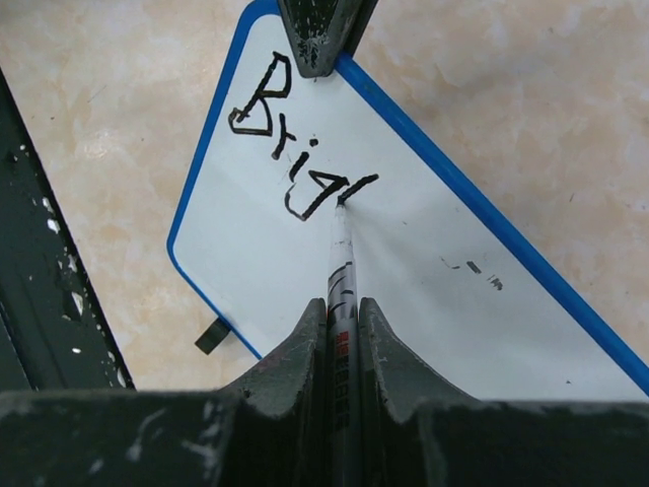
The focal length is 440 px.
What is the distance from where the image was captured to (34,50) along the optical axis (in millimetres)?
348

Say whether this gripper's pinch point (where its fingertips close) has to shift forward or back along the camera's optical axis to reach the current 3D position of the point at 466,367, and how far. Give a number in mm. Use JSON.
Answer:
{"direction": "forward", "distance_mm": 39}

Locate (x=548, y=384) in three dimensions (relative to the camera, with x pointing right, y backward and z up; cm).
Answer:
(8.8, -16.5, -5.5)

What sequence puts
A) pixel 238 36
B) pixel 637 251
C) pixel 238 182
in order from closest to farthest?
1. pixel 238 36
2. pixel 238 182
3. pixel 637 251

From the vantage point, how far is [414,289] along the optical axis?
0.184 metres

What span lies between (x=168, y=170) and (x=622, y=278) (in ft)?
1.158

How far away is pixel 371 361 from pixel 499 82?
30.3 cm

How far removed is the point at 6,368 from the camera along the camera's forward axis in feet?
1.118

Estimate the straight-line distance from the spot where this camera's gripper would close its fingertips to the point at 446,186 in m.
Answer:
0.054

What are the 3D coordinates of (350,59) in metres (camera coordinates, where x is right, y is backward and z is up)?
(0.009, -0.151, 0.064)

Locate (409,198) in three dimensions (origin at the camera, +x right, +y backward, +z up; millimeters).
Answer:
(32, -162, 17)

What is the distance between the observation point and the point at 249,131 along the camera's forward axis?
0.196 meters

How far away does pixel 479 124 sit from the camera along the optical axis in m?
0.323

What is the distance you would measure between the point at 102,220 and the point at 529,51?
0.348 meters

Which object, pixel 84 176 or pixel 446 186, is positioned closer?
pixel 446 186

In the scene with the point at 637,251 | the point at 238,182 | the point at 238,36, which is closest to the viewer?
the point at 238,36

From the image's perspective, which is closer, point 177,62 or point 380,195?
point 380,195

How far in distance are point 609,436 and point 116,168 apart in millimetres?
365

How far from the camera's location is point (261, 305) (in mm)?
268

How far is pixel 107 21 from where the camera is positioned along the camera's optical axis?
1.128ft

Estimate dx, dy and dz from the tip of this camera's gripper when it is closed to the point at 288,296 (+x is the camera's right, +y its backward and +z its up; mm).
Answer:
(-27, -96, -8)

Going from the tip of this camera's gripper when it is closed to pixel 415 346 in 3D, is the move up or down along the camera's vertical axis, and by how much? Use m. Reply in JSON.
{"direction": "down", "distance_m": 0.027}

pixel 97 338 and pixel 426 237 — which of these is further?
pixel 97 338

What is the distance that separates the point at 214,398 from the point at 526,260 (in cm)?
13.4

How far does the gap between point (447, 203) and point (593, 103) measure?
24.9cm

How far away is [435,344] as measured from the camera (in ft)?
0.633

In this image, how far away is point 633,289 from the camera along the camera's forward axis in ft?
1.028
